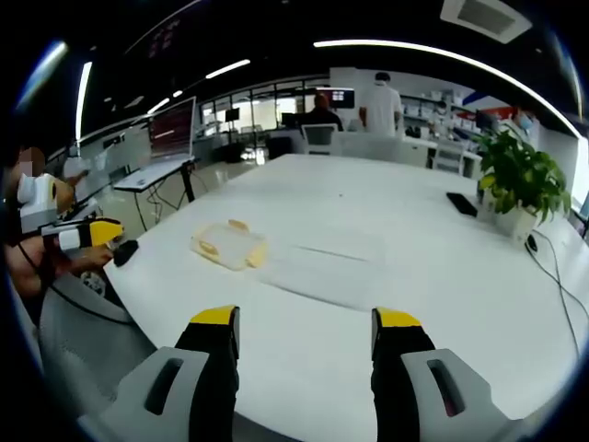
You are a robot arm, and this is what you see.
**What is the direct line distance between the point at <230, 309> and the container at <230, 244>? Reply in plain English.**
The point at <230, 309> and the container at <230, 244> sit about 33 cm from each other.

**Determine the distance from the point at <210, 318> to the phone at <460, 204>. Reply in plain English.**
As the crow flies, the point at <210, 318> to the phone at <460, 204> is 74 cm.

**Work out how far the phone at <460, 204> is from the camera's viewpoint. Reply in plain English.**
The camera sees the phone at <460, 204> at a depth of 51 cm.

